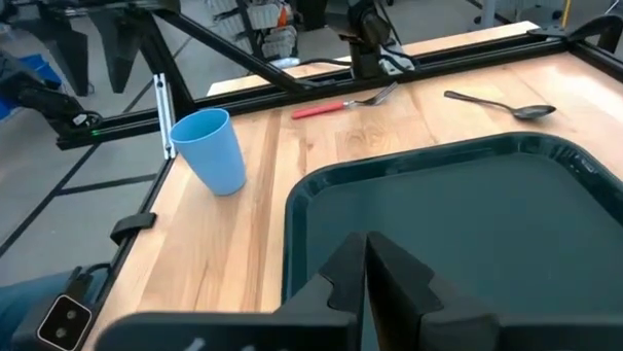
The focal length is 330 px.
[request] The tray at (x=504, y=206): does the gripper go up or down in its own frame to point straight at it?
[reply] In the gripper's frame, pointing straight at the tray at (x=504, y=206) requires the gripper to move down.
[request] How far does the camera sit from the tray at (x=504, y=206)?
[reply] The depth of the tray is 35.5 centimetres.
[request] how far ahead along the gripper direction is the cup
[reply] The gripper's remaining advance to be level with the cup is 29.0 centimetres.
